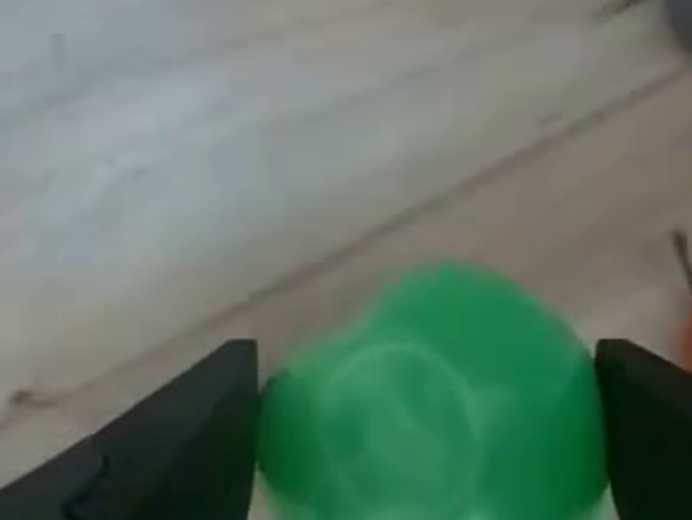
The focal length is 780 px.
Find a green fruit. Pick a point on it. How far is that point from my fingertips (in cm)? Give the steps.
Where the fingertips would meet: pixel (439, 376), depth ≈ 11.0 cm
Green fruit: pixel (435, 430), depth ≈ 8.7 cm
Ahead = object depth - fingertip depth = 8.7 - 11.0 = -2.3 cm
Right of the fingertips ≈ -0.2 cm
Down from the fingertips ≈ 0.2 cm
Total distance = √(ahead² + right² + down²) = √((-2.3)² + (-0.2)² + 0.2²) = 2.3 cm
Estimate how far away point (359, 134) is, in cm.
13.9
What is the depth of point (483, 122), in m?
0.142
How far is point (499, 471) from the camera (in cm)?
8.8
